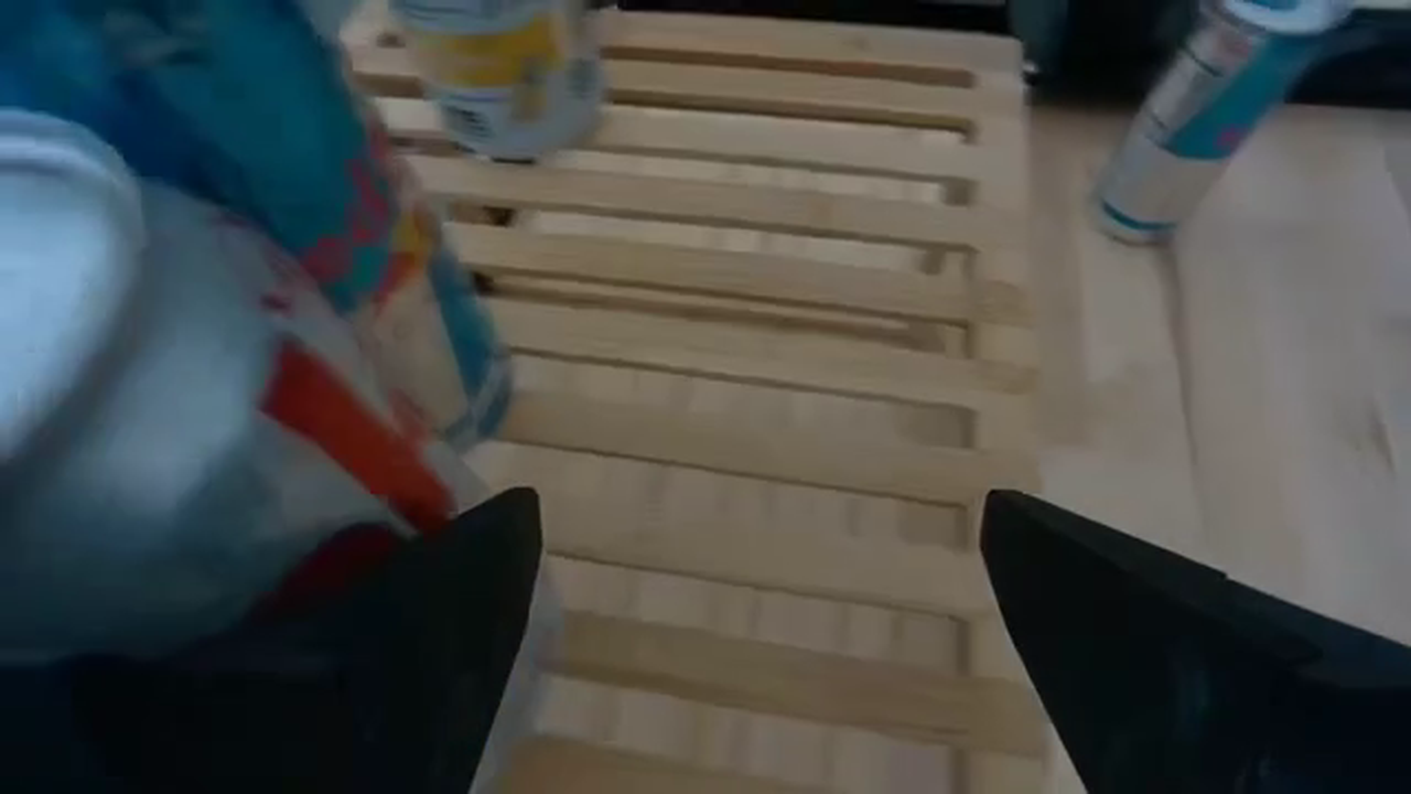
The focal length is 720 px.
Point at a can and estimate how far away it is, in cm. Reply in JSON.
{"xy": [1251, 47], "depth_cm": 30.4}
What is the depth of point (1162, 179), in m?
0.372
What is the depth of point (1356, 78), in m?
0.440
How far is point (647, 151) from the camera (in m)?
0.230
